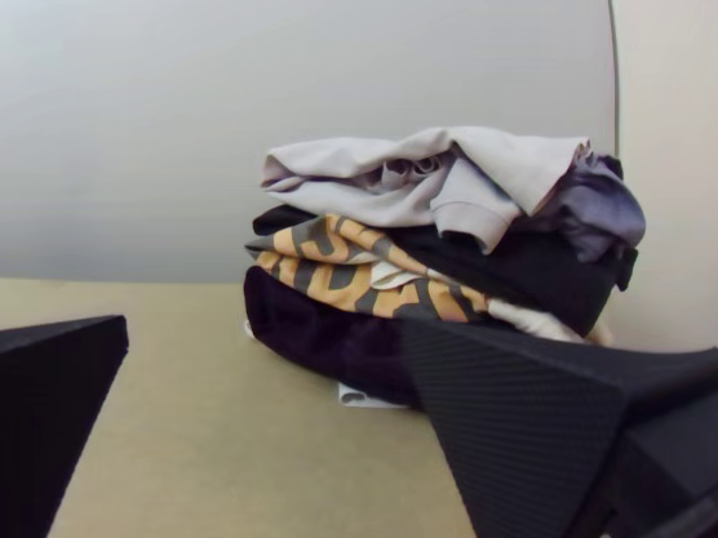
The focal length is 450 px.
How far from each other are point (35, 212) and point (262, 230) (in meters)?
0.516

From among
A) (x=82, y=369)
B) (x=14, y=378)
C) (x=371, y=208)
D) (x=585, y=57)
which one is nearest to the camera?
(x=14, y=378)

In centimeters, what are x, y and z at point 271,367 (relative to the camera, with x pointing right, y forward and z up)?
(-7.3, 37.6, -8.6)

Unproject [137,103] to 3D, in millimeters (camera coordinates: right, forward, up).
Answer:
(-331, 579, 250)

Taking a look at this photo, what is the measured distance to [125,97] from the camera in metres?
0.573

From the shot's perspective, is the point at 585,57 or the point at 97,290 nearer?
the point at 97,290

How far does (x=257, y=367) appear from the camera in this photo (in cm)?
37.4

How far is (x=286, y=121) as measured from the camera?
0.619 meters

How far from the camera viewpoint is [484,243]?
0.276 metres

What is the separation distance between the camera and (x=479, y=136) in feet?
0.929

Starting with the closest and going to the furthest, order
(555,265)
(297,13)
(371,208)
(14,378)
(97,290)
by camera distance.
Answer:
(14,378) → (555,265) → (371,208) → (97,290) → (297,13)

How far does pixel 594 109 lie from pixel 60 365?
82.1cm

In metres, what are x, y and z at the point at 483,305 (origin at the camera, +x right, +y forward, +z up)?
(0.087, 0.301, -0.026)

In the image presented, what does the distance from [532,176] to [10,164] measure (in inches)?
30.67

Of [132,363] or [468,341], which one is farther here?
[132,363]

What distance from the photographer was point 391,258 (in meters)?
0.337

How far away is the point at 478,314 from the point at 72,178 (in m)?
0.644

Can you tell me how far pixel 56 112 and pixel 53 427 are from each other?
2.342 feet

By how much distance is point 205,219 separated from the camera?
0.652 m

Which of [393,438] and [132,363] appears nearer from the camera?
[393,438]

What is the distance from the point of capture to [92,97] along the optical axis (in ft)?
1.849

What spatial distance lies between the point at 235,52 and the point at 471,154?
0.454m

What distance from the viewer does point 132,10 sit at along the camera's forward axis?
0.527 m
